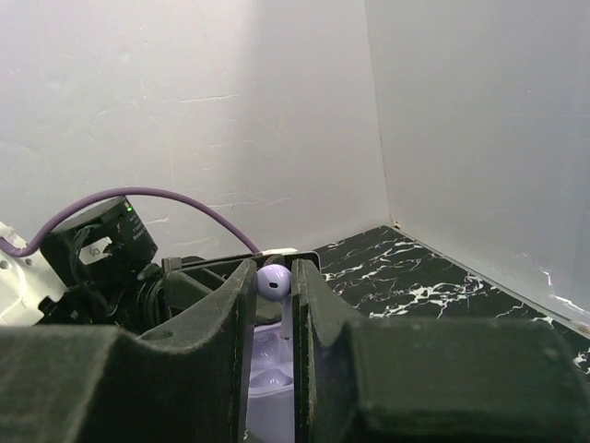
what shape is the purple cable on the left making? It bends in a smooth arch.
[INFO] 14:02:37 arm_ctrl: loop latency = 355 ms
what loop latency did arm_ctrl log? It logged a loop latency of 355 ms.
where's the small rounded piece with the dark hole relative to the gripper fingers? Between the fingertips
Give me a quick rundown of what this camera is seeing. Dark gripper fingers fill the bottom of the view, with a small pale lavender rounded piece between their tips and a lavender container behind them. Another robot device with a black body and a purple cable is on the left. The surface is black with white marble veining, and plain whitish panels stand behind it.
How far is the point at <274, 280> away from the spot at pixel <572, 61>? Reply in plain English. The actual distance between the point at <274, 280> and the spot at pixel <572, 61> is close to 42.6 cm.
